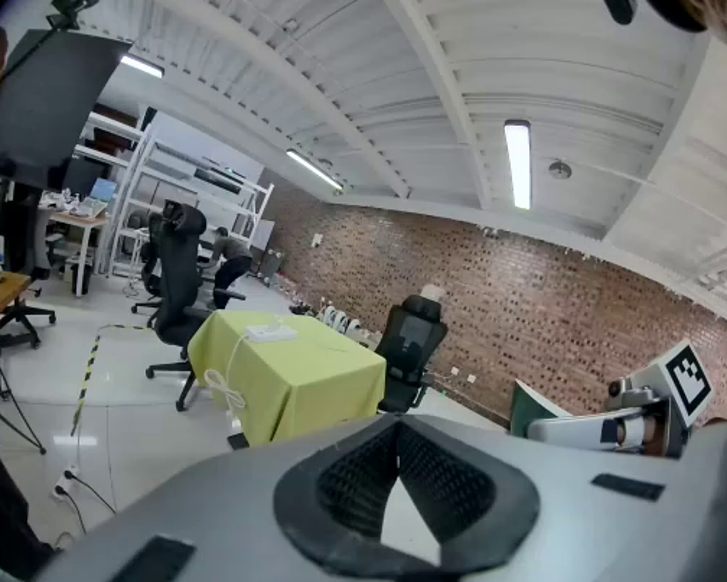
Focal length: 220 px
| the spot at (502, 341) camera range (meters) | 2.3 |
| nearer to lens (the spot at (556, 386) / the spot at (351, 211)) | spot at (556, 386) |
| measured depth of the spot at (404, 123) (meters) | 2.2 |
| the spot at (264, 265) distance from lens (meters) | 5.7 |
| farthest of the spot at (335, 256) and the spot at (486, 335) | spot at (335, 256) |
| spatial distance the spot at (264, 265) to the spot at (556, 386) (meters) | 6.5 |
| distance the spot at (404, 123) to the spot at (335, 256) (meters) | 2.8 |
